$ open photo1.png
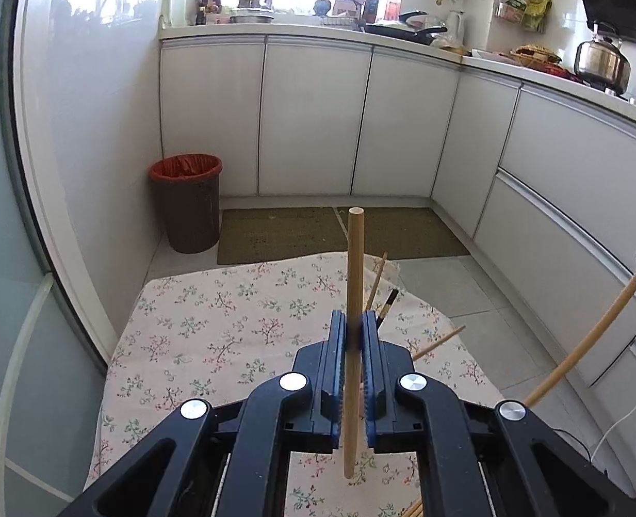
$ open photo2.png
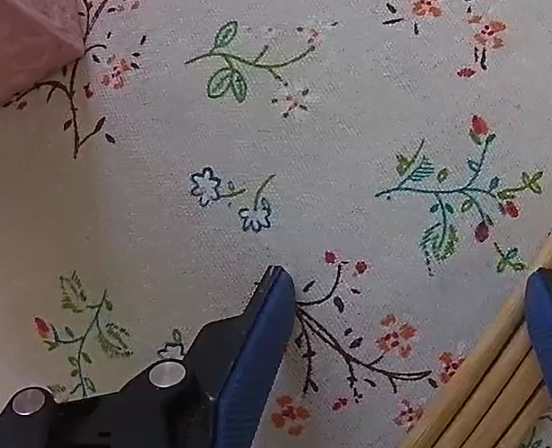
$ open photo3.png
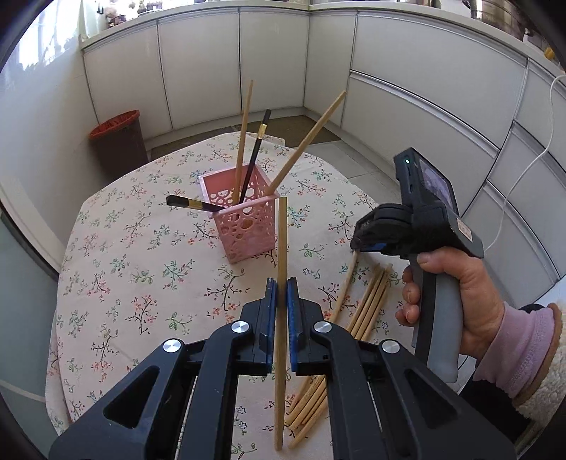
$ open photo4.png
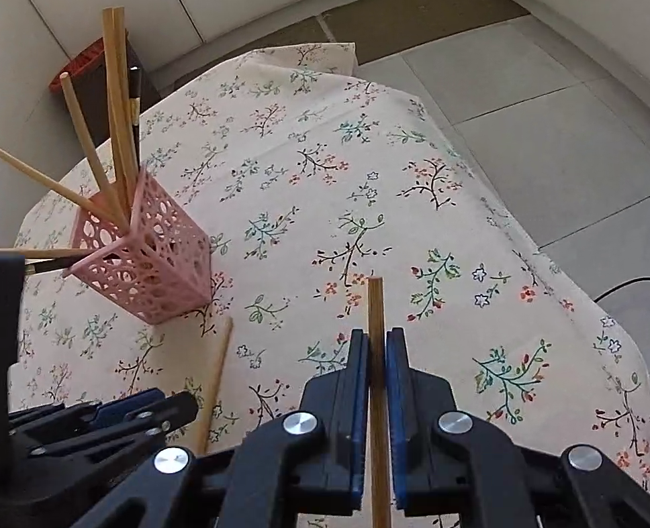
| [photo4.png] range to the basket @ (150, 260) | 27.0 cm |
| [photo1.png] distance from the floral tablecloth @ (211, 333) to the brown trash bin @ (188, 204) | 61.0 cm |
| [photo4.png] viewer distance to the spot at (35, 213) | 55.2 cm |
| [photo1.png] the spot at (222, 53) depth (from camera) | 93.3 cm |
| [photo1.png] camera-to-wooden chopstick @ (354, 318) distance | 12.4 cm |
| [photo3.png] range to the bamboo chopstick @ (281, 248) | 13.4 cm |
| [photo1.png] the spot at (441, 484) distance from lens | 4.6 cm |
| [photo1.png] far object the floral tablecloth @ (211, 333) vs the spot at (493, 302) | the spot at (493, 302) |
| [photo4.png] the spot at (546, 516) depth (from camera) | 5.8 cm |
